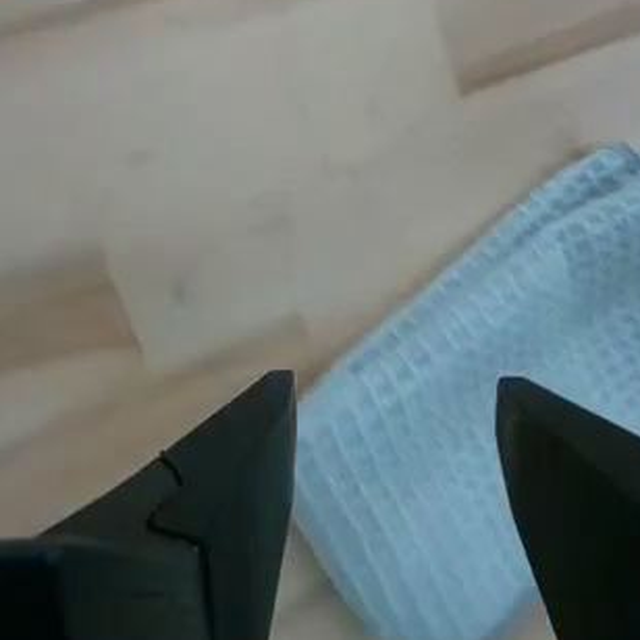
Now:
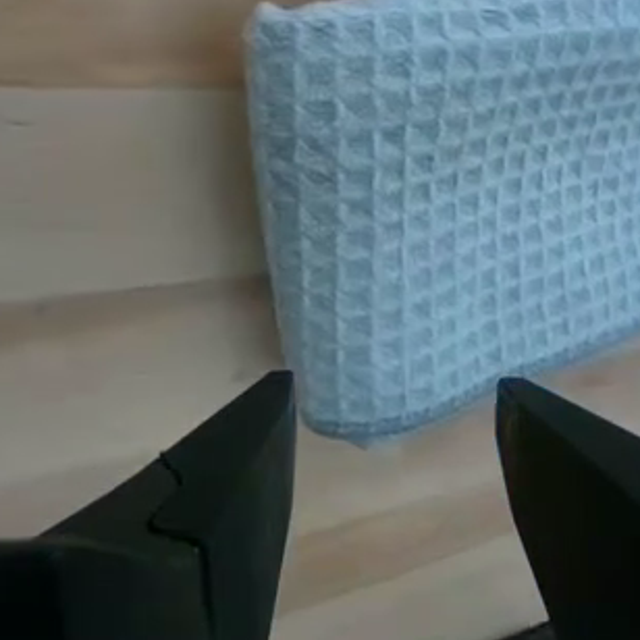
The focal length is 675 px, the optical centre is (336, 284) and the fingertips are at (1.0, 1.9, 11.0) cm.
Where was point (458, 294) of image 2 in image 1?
[469, 544]
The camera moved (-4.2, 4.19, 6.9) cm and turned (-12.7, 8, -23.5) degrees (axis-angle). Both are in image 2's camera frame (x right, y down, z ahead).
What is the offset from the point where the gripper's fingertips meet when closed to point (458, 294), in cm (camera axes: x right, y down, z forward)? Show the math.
Same point in image 1: (469, 544)
Lens distortion: small
Without the rotation = (469, 544) rotated by (12.7, -8, 23.5) degrees = (293, 396)
Disparity in x = 293 − 458 = -165 px
Pixels from centre = 293 − 336 = -43 px
Depth = (focal length × move right − pixels from centre × move ahead) / disparity = (675 × (-4.2) − (-43) × 6.9) / (-165) = (-2835 − (-296.7)) / (-165) = -2538.3 / (-165) = 15.4 cm
Right of the camera = (x − centre x) × depth / focal length = (458 − 336) × 15.4 / 675 = 2.8 cm
Down from the camera = (y − centre y) × depth / focal length = (294 − 284) × 15.4 / 675 = 0.2 cm
Offset = (right, down, depth) − fingertips = (2.8, 0.2, 15.4) − (1.0, 1.9, 11.0) = (1.8, -1.7, 4.4) cm
Would closing now pinch that exact spot? no
